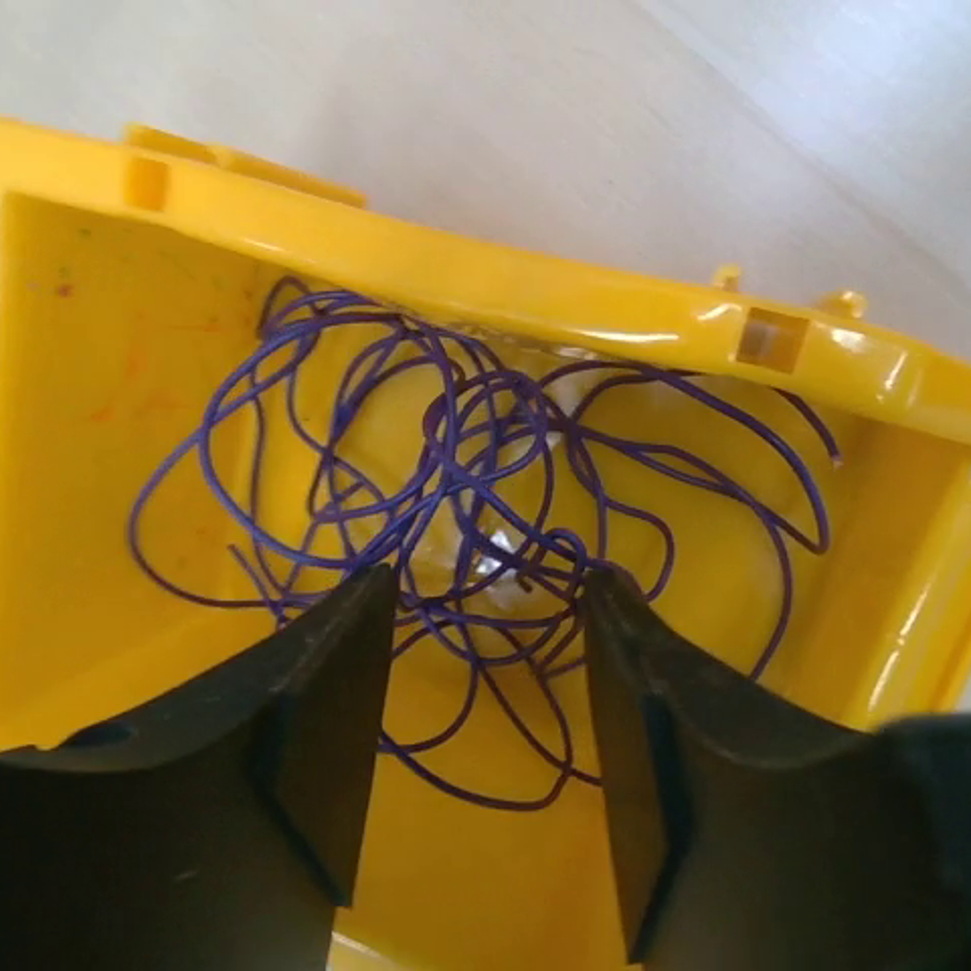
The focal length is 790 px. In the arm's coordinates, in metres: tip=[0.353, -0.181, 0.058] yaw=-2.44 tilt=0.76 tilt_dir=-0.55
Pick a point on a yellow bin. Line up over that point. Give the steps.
Yellow bin: pixel (118, 263)
Going straight down, the gripper lands at: (533, 543)
Error right in the picture ≈ -0.062 m
Error up in the picture ≈ 0.059 m
Picture right, in the arm's axes = (cos(yaw), sin(yaw)) = (cos(-2.44), sin(-2.44)) = (-0.764, -0.645)
Picture up, in the arm's axes = (-sin(yaw), cos(yaw)) = (0.645, -0.764)
Move = error right * picture right + error up * picture up = -0.062 * (-0.764, -0.645) + 0.059 * (0.645, -0.764) = (0.085, -0.005) m
New position = tip + move = (0.353, -0.181) + (0.085, -0.005) = (0.438, -0.186) m
Distance to move = sqrt(0.085^2 + (-0.005)^2) = 0.085 m
Lined up before the move (within 0.02 m)? 0.085 >= 0.02, so no
